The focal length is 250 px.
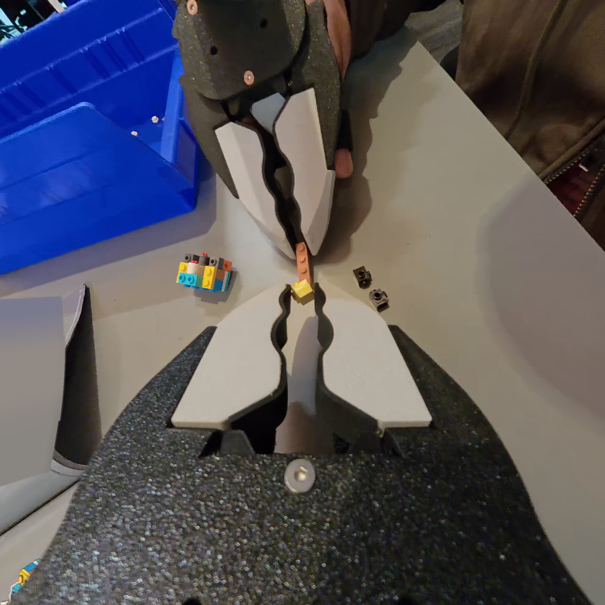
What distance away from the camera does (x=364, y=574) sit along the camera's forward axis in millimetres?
39

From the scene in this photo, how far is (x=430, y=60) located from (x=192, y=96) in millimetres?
227

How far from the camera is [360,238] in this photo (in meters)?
0.186

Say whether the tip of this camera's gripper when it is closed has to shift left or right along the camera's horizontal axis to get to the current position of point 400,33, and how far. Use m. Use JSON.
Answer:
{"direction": "right", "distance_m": 0.102}

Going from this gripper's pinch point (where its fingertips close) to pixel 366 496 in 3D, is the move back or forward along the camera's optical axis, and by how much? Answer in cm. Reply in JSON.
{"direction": "back", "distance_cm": 9.7}

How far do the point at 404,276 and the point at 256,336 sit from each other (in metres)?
0.116

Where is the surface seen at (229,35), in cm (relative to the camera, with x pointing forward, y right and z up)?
(13.2, -3.8, 13.9)

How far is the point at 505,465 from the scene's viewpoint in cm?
5.5

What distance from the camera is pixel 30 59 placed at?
10.64 inches

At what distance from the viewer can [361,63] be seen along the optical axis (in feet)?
0.850

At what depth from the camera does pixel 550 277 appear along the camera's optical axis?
0.469 ft

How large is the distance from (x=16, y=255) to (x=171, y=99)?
22.4 centimetres

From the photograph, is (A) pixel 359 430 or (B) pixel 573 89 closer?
(A) pixel 359 430

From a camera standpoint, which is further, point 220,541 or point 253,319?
point 253,319

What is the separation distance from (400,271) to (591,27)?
169mm

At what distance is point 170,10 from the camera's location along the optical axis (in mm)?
337

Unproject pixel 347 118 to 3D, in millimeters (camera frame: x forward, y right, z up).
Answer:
(161, 29, 117)

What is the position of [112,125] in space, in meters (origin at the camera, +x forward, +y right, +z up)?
(0.160, -0.120, 0.111)

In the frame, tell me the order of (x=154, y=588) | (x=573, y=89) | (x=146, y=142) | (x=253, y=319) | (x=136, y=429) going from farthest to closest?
(x=146, y=142) → (x=573, y=89) → (x=253, y=319) → (x=136, y=429) → (x=154, y=588)

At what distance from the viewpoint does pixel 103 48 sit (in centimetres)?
27.0

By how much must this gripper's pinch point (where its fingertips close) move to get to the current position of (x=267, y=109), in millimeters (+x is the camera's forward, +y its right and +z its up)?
(24, -22, 118)

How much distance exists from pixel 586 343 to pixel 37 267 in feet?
1.516

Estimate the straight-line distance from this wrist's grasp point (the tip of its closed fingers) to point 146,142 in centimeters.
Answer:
31.9

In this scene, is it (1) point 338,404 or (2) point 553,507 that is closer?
(1) point 338,404

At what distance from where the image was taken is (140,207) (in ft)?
0.752

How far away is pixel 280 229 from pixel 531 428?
6.77 inches

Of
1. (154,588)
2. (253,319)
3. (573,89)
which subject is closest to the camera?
(154,588)
